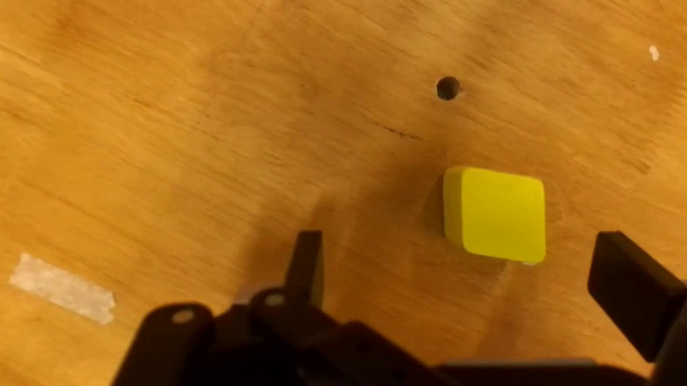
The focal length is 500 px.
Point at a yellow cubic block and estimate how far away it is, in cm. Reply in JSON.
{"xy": [492, 200], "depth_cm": 17.5}
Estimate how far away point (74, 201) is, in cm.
19.5
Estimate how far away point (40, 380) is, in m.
0.19
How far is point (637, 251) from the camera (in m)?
0.14
